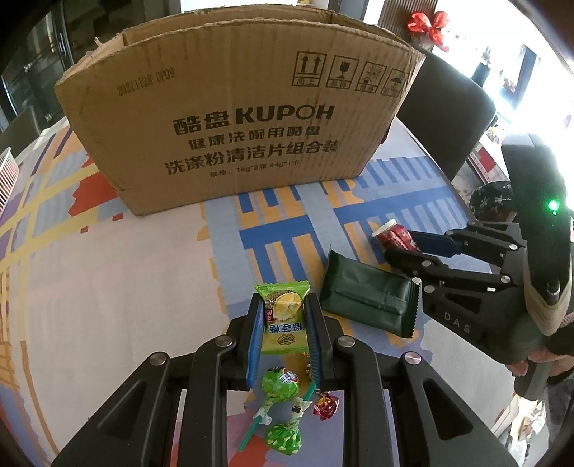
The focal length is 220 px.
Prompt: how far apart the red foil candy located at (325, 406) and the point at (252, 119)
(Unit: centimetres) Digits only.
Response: 19.1

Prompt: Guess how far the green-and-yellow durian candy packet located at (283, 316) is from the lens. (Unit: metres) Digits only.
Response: 0.111

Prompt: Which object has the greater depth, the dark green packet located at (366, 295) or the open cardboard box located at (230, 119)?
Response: dark green packet

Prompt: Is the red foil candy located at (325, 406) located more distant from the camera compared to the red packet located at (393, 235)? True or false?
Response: false

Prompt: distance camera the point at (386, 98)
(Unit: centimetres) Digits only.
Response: 11.9

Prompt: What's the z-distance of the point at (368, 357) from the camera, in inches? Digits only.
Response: 2.6

